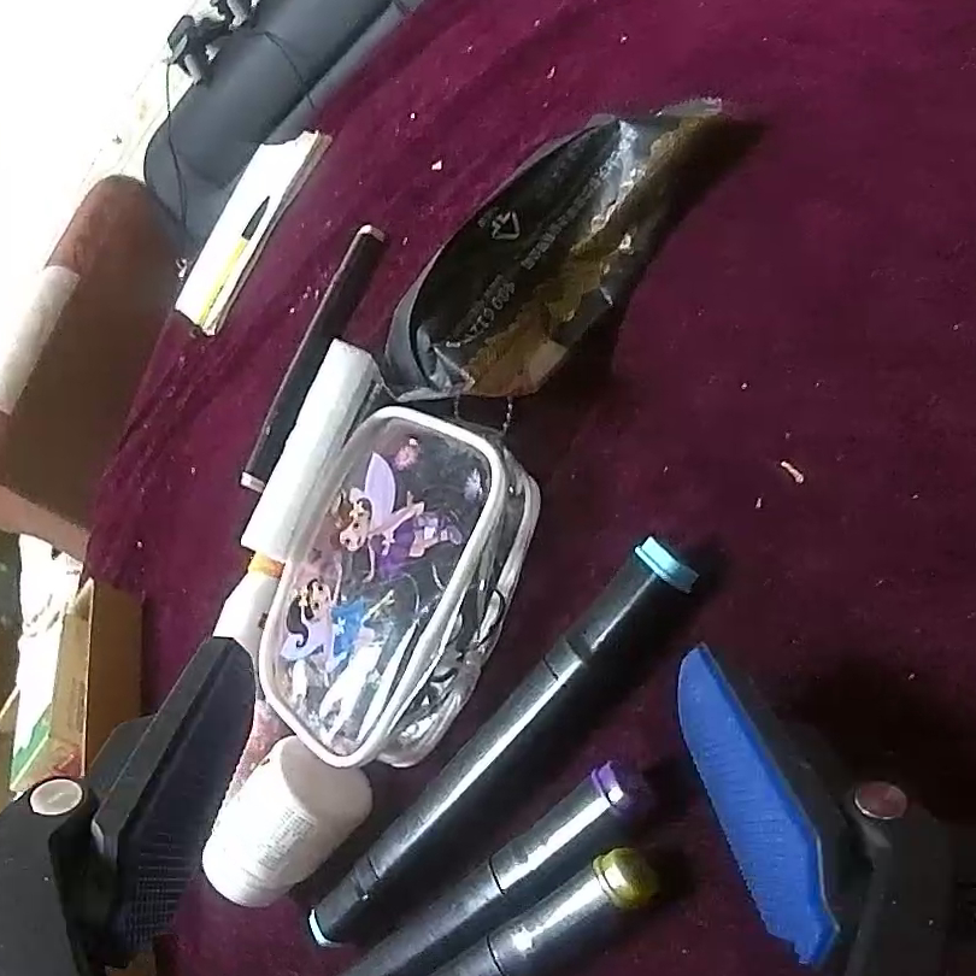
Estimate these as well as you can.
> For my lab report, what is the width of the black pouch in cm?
about 5.0 cm
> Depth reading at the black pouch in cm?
about 20.7 cm
